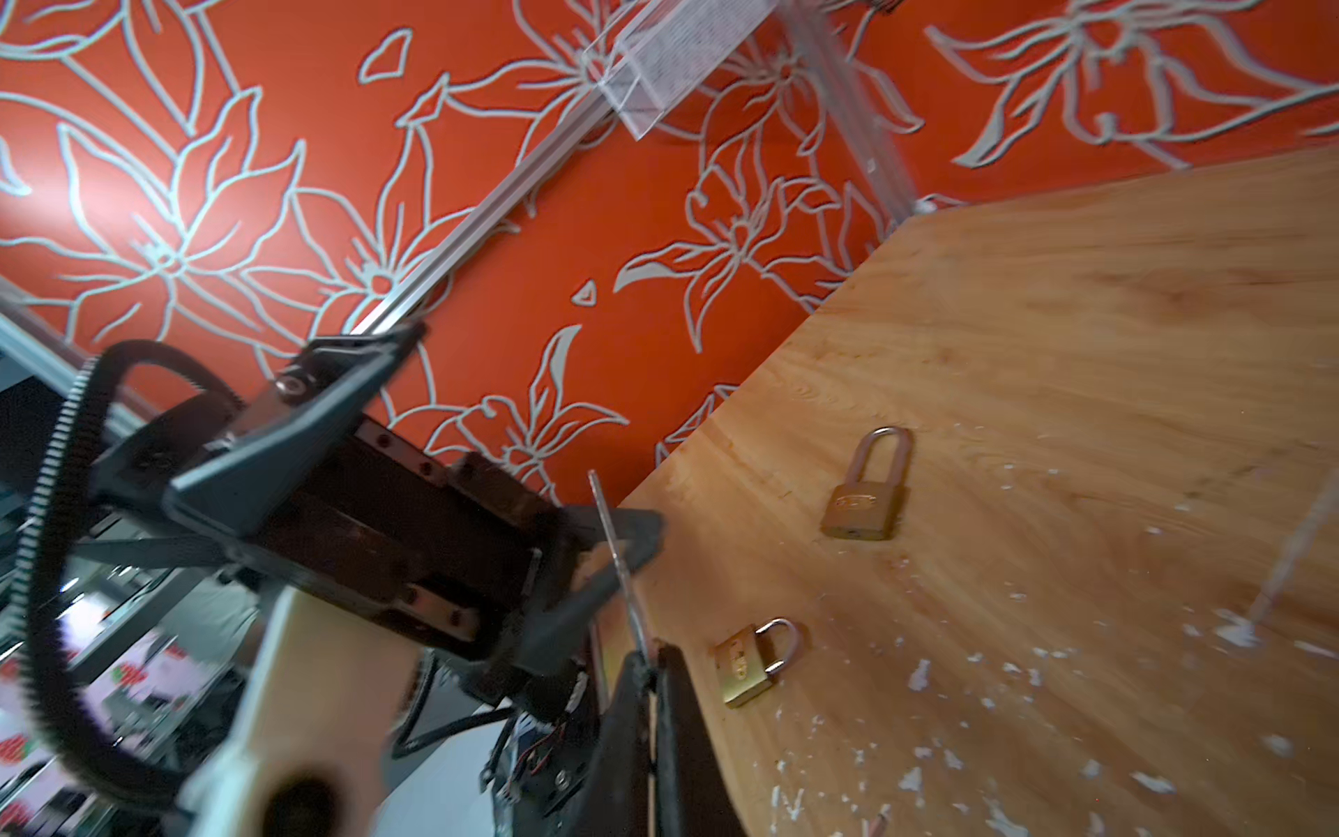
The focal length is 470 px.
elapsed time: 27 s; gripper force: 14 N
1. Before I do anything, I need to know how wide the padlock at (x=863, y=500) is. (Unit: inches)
around 2.2 inches
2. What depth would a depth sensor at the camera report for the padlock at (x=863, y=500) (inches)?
around 15.7 inches
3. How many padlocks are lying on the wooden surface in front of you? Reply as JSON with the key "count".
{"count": 2}
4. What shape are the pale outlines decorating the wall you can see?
Mostly flowers with pointed petals
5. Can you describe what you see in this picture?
Two brass-coloured padlocks lie on a wooden surface scattered with white flecks, with dark robotic gripper parts on the left and an orange-red wall with pale flower outlines behind.
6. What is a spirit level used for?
It is used to check whether a surface is perfectly horizontal or vertical.
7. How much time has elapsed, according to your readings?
27 s
